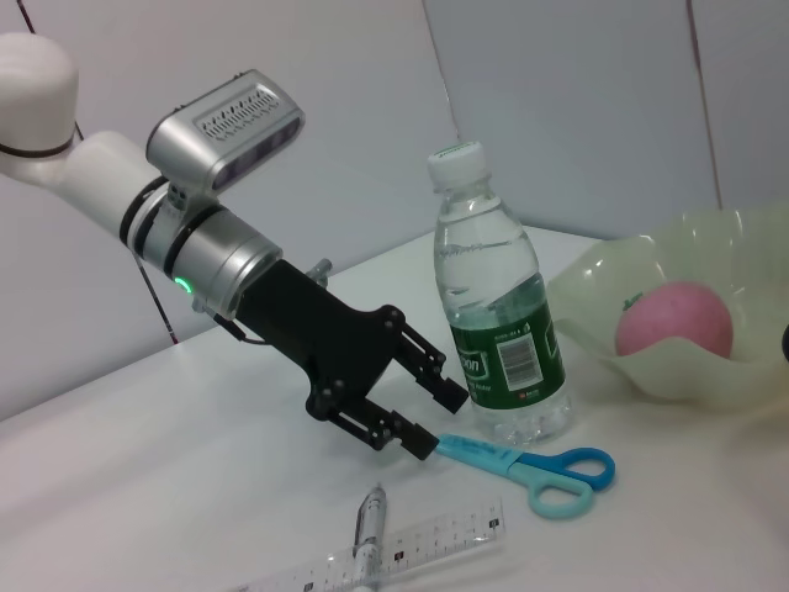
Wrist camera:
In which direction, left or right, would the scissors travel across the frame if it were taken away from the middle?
right
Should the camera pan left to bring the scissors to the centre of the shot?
no
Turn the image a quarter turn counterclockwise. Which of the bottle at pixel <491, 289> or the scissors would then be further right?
the scissors
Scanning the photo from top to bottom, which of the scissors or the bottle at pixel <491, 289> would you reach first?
the bottle
